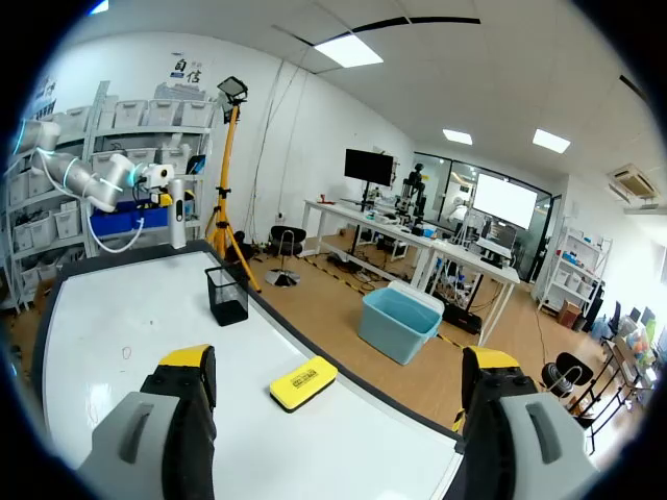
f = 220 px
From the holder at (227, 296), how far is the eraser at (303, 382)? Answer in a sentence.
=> Measured point to point, the holder at (227, 296) and the eraser at (303, 382) are 0.21m apart.
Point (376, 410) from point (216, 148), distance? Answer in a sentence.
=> Point (376, 410) and point (216, 148) sit about 2.63m from each other.
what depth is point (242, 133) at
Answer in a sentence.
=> The distance between the lens and point (242, 133) is 2.12m.
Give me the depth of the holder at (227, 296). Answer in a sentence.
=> The holder at (227, 296) appears at a camera distance of 0.37m.
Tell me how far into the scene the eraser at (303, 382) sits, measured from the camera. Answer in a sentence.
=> The eraser at (303, 382) sits 0.28m from the camera.
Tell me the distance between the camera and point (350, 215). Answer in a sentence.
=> The camera depth at point (350, 215) is 2.18m.
